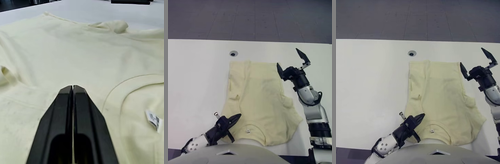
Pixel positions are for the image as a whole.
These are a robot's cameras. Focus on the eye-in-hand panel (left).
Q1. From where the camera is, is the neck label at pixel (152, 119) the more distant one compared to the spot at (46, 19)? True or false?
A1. False

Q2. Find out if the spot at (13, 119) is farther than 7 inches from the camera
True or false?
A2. False

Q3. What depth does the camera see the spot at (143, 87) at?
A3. 5.9 inches

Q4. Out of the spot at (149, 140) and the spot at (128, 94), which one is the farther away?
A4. The spot at (128, 94)

